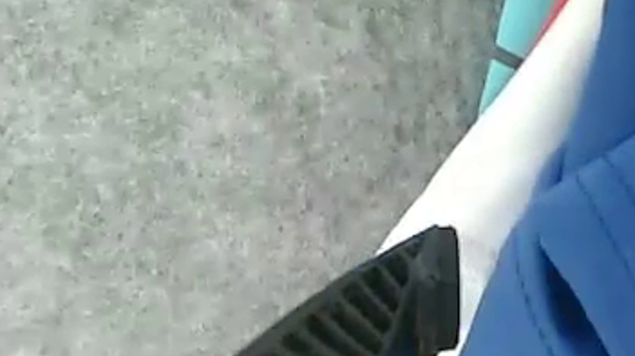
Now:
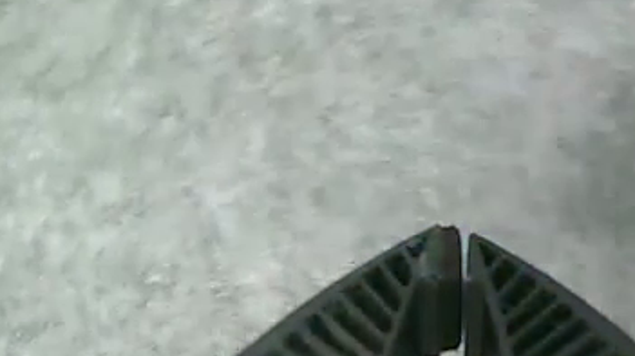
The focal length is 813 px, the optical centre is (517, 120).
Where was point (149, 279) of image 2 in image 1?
out of view
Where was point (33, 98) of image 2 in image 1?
out of view
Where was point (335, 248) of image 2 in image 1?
[29, 237]
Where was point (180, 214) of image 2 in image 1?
out of view
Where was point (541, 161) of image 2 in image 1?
[203, 159]
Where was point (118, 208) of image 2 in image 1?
out of view
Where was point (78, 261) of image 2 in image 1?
out of view
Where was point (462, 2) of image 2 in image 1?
[118, 20]
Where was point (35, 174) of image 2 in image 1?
out of view
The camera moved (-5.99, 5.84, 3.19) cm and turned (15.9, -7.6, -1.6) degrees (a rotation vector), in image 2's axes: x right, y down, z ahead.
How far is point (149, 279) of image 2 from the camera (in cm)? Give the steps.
Match in image 1: out of view, so can't triangulate
Depth by eye ~ 18.0 cm
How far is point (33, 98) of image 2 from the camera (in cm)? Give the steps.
Match in image 1: out of view, so can't triangulate
Depth by eye ~ 18.7 cm
